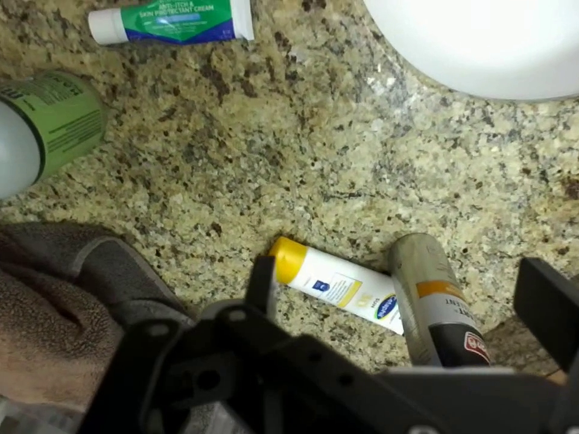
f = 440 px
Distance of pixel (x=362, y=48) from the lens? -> 340 millimeters
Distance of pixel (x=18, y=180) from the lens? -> 289 millimeters
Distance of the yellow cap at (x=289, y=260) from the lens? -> 394 millimeters
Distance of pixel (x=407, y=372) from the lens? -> 96 millimeters
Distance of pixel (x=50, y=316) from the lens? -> 362 millimeters
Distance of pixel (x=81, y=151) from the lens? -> 350 millimeters
